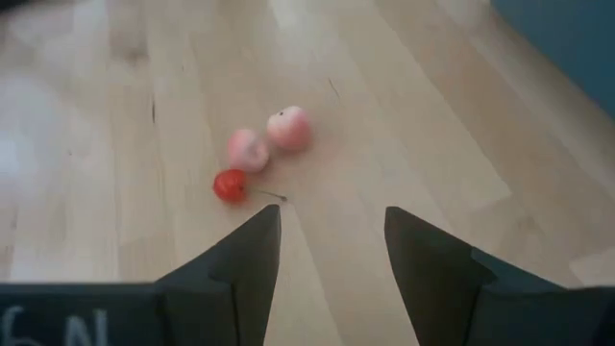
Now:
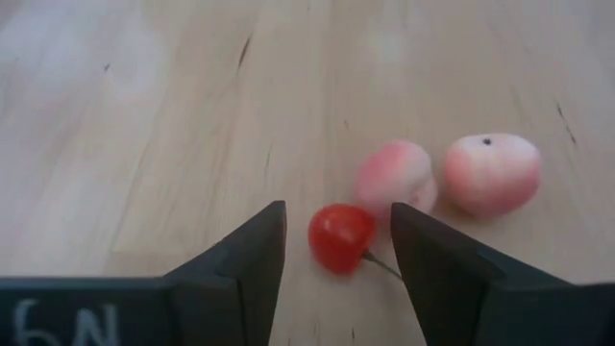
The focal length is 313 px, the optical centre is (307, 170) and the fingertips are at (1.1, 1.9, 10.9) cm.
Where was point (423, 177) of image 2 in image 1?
[251, 142]
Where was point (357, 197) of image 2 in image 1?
[229, 163]
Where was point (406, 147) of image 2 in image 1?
[240, 132]
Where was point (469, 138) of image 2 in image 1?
[273, 115]
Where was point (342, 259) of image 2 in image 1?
[233, 195]
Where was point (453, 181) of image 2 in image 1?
[272, 138]
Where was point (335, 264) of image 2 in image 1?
[231, 199]
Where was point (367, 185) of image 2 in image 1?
[230, 157]
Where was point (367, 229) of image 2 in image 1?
[239, 176]
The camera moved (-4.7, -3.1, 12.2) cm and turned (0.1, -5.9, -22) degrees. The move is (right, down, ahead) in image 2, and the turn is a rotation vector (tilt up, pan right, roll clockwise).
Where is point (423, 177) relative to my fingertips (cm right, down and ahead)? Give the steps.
In image 1: (251, 142)
Lens distortion: small
With the camera's turn undone = (251, 142) rotated by (-0.1, 5.9, 22) degrees = (297, 130)
Shift in x = 297 - 423 = -126 px
Pixels from centre = 297 - 307 = -10 px
Depth = (focal length * move right - pixels from centre * move ahead) / shift = (313 * (-4.7) - (-10) * 12.2) / (-126) = (-1471.1 - (-122)) / (-126) = -1349.1 / (-126) = 10.7 cm
Right of the camera = (x - centre x) * depth / focal length = (423 - 307) * 10.7 / 313 = 4.0 cm
Down from the camera = (y - centre y) * depth / focal length = (177 - 170) * 10.7 / 313 = 0.2 cm
From the fingertips = (right, down, depth) - fingertips = (4.0, 0.2, 10.7) - (1.1, 1.9, 10.9) = (2.9, -1.7, -0.2) cm
Between the fingers? maybe
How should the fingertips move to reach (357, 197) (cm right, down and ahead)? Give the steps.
In image 1: (229, 163)
Lens distortion: small
With the camera's turn undone = (229, 163) rotated by (-0.1, 5.9, 22) degrees = (270, 142)
Shift in x = 270 - 357 = -87 px
Pixels from centre = 270 - 307 = -37 px
Depth = (focal length * move right - pixels from centre * move ahead) / shift = (313 * (-4.7) - (-37) * 12.2) / (-87) = (-1471.1 - (-451.4)) / (-87) = -1019.7 / (-87) = 11.7 cm
Right of the camera = (x - centre x) * depth / focal length = (357 - 307) * 11.7 / 313 = 1.9 cm
Down from the camera = (y - centre y) * depth / focal length = (197 - 170) * 11.7 / 313 = 1.0 cm
From the fingertips = (right, down, depth) - fingertips = (1.9, 1.0, 11.7) - (1.1, 1.9, 10.9) = (0.8, -0.9, 0.8) cm
Between the fingers? maybe
